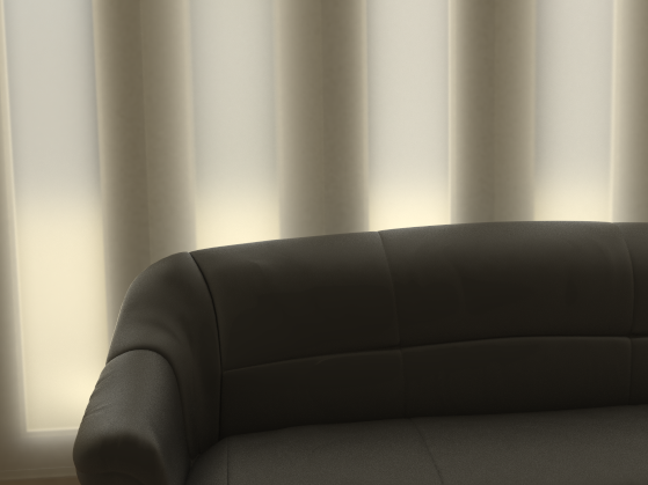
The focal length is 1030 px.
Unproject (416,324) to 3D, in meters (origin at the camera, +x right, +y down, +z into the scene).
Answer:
(0.26, 0.23, 2.92)

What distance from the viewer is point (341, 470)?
2.51 metres

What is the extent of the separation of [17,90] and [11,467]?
3.91ft

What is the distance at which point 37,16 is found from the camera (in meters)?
3.06

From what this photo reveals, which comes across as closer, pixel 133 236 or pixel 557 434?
pixel 557 434

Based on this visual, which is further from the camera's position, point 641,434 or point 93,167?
point 93,167

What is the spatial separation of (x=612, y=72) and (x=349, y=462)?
155 centimetres

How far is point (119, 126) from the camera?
3.15 m

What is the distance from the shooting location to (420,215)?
3.29m

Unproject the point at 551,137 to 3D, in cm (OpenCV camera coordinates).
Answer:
(73, -34, 328)

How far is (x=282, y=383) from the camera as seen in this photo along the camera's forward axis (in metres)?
2.89

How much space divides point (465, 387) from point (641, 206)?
36.6 inches

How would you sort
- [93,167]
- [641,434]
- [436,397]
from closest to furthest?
1. [641,434]
2. [436,397]
3. [93,167]

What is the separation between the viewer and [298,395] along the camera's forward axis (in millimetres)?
2898

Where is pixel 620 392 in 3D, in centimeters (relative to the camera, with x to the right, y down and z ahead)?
(86, 43, 298)

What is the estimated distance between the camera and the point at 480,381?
2.94 metres

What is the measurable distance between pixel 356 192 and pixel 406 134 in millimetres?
242

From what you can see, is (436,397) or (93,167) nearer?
(436,397)

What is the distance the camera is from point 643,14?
322 cm

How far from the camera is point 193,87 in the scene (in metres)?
3.14

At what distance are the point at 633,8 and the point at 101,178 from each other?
1762 mm

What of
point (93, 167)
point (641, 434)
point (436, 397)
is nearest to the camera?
point (641, 434)

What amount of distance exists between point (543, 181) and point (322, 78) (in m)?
0.79
